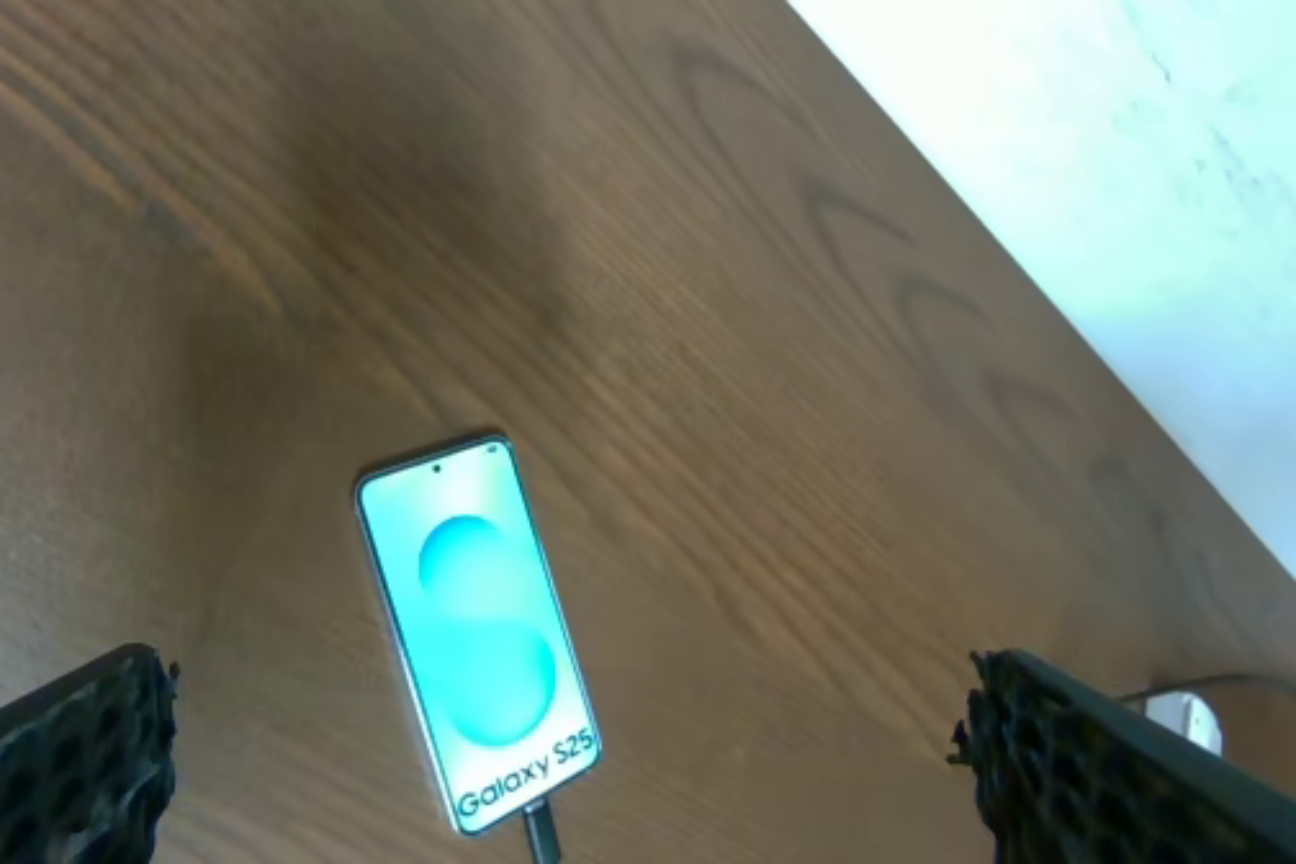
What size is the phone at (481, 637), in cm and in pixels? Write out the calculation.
Actual span: about 14.7 cm
Edges: (425, 454), (531, 801)
Span in the image = sqrt((531 - 425)^2 + (801 - 454)^2) = 363 px
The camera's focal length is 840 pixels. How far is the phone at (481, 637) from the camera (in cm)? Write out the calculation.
Depth = focal length * actual span / span in the image = 840 * 14.7 / 363 = 34.0 cm
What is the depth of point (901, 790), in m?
0.460
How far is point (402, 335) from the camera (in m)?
0.345
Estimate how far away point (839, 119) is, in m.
0.519
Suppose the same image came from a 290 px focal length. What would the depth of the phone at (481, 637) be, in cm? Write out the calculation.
Depth = focal length * actual span / span in the image = 290 * 14.7 / 363 = 11.7 cm
